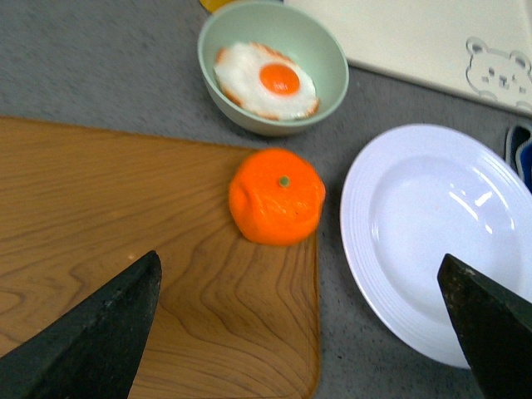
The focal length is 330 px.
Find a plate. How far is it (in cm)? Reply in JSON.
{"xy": [427, 193], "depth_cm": 33.8}
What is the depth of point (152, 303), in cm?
9.5
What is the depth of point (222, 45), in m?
0.310
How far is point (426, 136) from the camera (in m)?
0.331
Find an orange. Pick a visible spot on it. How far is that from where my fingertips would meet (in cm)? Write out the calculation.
Where the fingertips would meet: pixel (299, 264), depth ~ 10.2 cm
Orange: pixel (276, 189), depth ~ 22.8 cm
Ahead = object depth - fingertip depth = 22.8 - 10.2 = 12.6 cm
Right of the fingertips ~ -0.3 cm
Down from the fingertips ~ -2.9 cm
Straight-line distance = sqrt(ahead**2 + right**2 + down**2) = sqrt(12.6**2 + (-0.3)**2 + (-2.9)**2) = 12.9 cm
